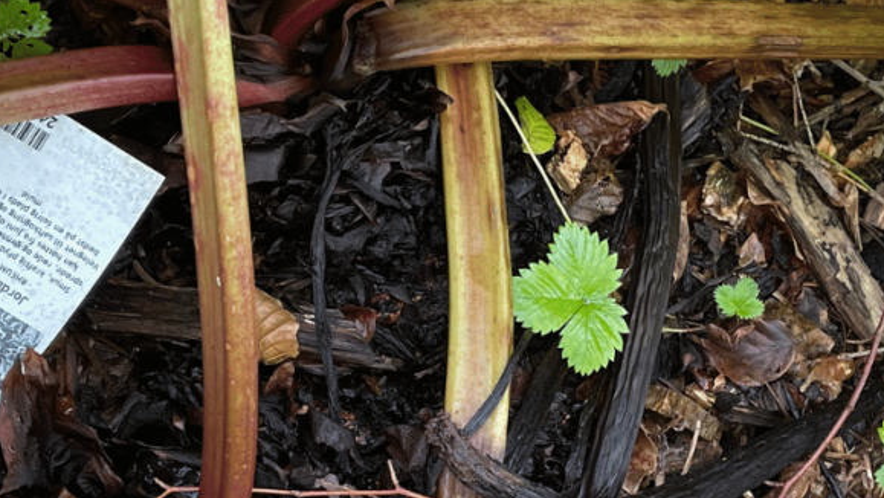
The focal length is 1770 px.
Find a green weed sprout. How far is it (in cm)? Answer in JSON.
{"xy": [568, 271], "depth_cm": 66.1}
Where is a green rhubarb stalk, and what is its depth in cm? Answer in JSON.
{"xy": [458, 176], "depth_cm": 66.4}
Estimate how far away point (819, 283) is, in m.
0.735
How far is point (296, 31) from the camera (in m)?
0.648
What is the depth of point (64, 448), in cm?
65.2
